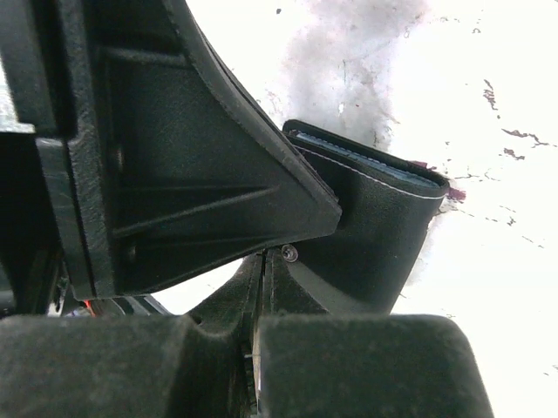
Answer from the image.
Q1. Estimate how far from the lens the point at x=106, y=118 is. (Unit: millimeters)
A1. I'd estimate 68 mm.

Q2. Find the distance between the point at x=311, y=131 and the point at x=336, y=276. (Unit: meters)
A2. Best guess: 0.063 m.

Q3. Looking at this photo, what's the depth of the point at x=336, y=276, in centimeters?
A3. Somewhere near 14.1 cm.

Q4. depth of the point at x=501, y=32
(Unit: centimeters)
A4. Estimated at 10.2 cm.

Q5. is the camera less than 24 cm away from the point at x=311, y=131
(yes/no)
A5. Yes

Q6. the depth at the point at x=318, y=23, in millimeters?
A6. 132 mm or so.

